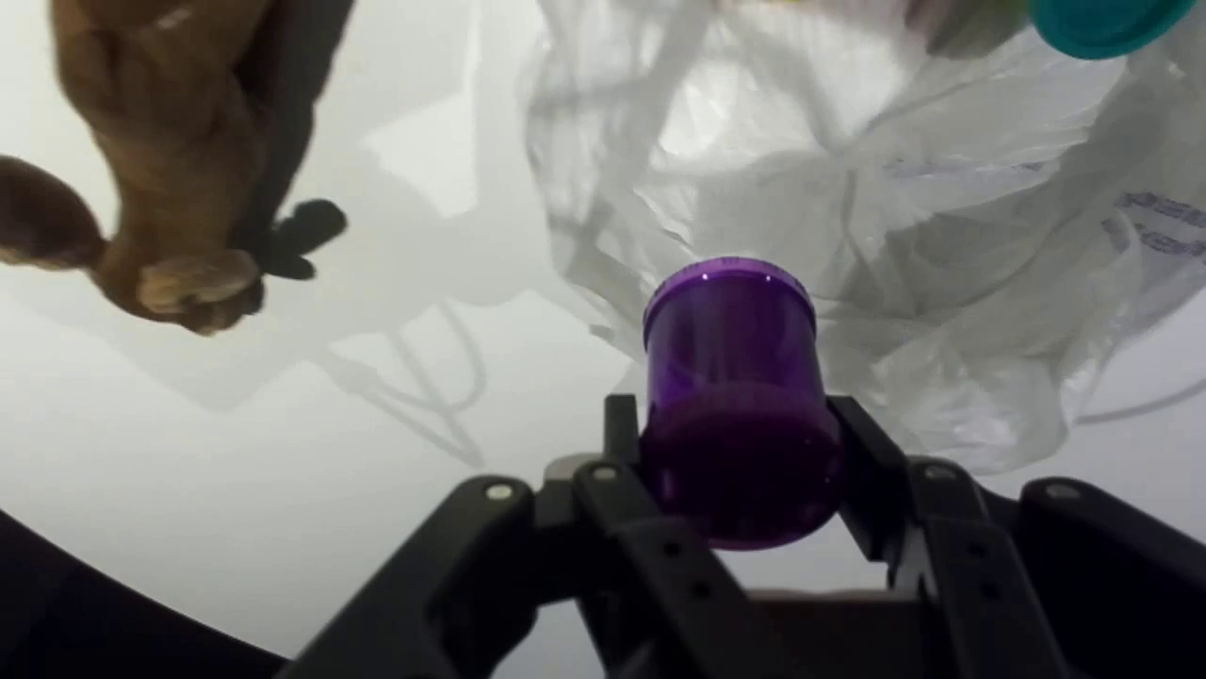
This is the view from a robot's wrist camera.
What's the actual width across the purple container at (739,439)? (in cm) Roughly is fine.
About 4 cm
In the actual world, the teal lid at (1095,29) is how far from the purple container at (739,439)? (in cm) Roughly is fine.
About 20 cm
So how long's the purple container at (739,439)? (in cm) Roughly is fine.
About 7 cm
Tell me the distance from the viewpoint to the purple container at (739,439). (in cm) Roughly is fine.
About 14 cm
